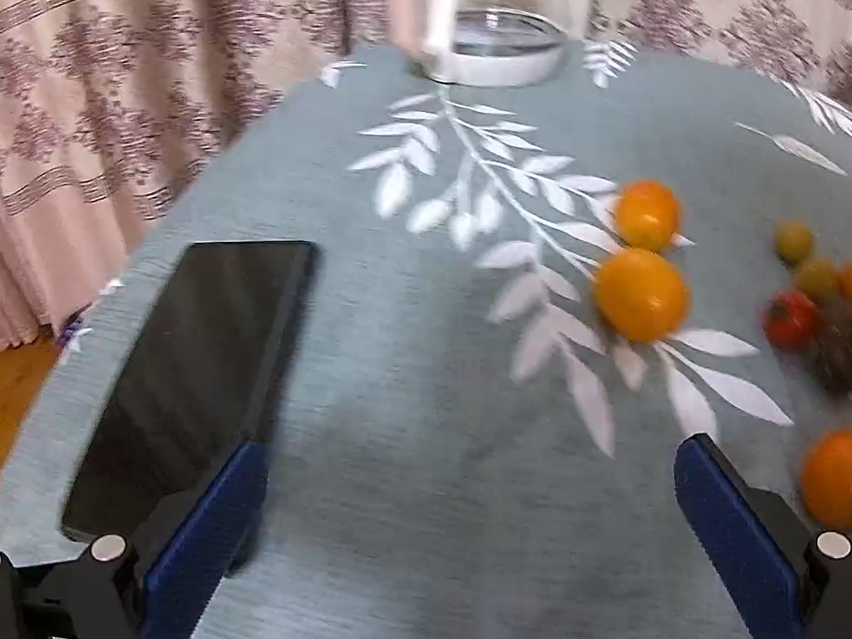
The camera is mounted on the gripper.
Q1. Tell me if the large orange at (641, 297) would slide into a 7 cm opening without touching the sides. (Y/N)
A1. Y

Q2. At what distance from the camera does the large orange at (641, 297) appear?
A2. about 19.8 cm

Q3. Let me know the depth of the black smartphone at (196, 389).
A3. about 17.3 cm

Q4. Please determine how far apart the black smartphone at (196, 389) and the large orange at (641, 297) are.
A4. about 18.2 cm

